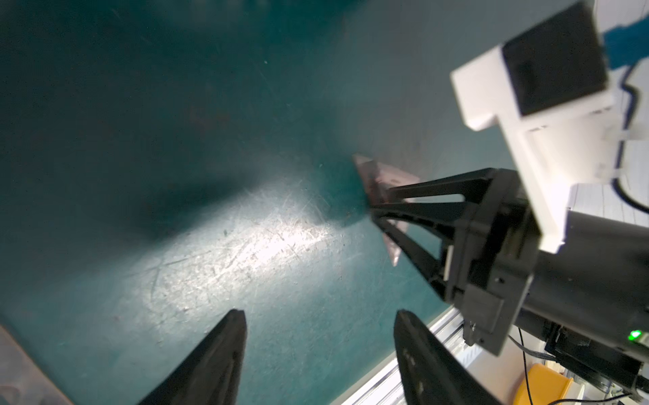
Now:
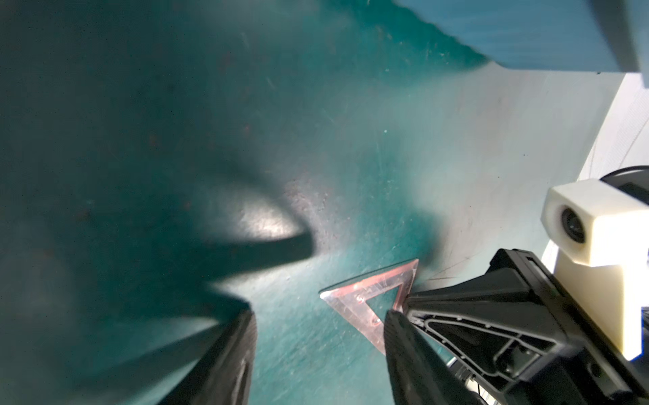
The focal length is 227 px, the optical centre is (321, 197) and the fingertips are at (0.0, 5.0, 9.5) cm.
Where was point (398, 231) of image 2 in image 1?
[319, 150]
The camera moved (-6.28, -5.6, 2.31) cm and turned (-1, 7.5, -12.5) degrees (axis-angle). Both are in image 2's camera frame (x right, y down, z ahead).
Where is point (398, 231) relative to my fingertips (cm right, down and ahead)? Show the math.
In image 1: (319, 150)
Lens distortion: small
Without the rotation = (319, 150) rotated by (1, -7.5, 12.5) degrees = (300, 143)
Shift in x = 300 - 398 = -98 px
Pixels from centre = 300 - 321 = -21 px
Depth = (focal length × move right - pixels from centre × move ahead) / shift = (227 × (-6.28) - (-21) × 2.31) / (-98) = (-1425.56 - (-48.51)) / (-98) = -1377.05 / (-98) = 14.1 cm
Right of the camera = (x - centre x) × depth / focal length = (398 - 321) × 14.1 / 227 = 4.8 cm
Down from the camera = (y - centre y) × depth / focal length = (231 - 197) × 14.1 / 227 = 2.1 cm
From the fingertips = (right, down, depth) - fingertips = (4.8, 2.1, 14.1) - (0.0, 5.0, 9.5) = (4.8, -2.9, 4.6) cm
Between the fingers? no
